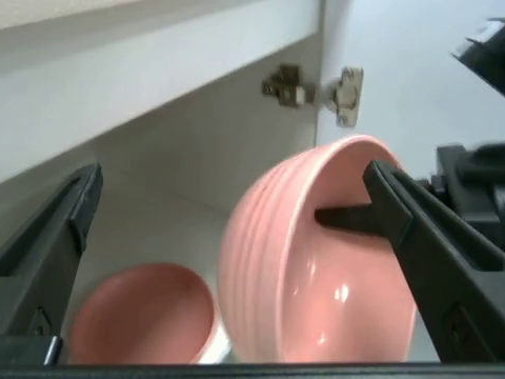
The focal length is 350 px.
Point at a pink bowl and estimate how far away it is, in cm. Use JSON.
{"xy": [143, 324], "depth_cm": 39.8}
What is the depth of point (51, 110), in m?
0.147
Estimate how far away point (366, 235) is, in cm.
22.6
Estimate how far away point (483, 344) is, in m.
0.073
